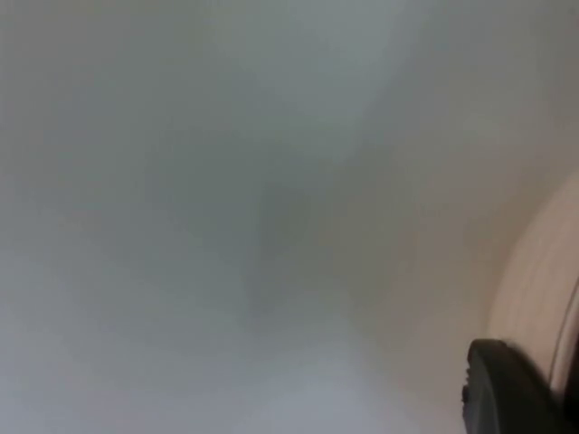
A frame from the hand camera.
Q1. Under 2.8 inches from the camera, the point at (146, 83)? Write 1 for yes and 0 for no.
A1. 0

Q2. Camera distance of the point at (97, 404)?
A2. about 5.7 inches

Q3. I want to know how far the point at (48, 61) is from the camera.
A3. about 5.2 inches

